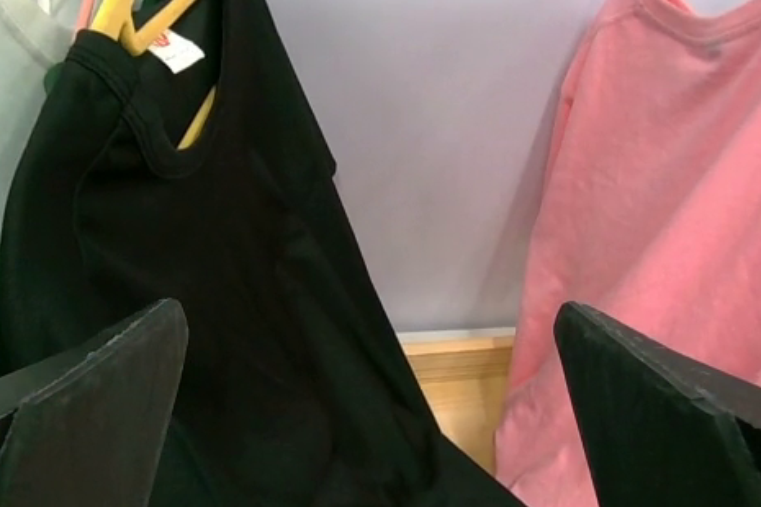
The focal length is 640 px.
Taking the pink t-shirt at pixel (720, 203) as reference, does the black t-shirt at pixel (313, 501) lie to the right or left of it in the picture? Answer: left
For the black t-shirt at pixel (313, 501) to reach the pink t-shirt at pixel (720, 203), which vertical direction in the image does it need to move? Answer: up
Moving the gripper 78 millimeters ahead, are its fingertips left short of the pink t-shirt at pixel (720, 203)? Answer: yes
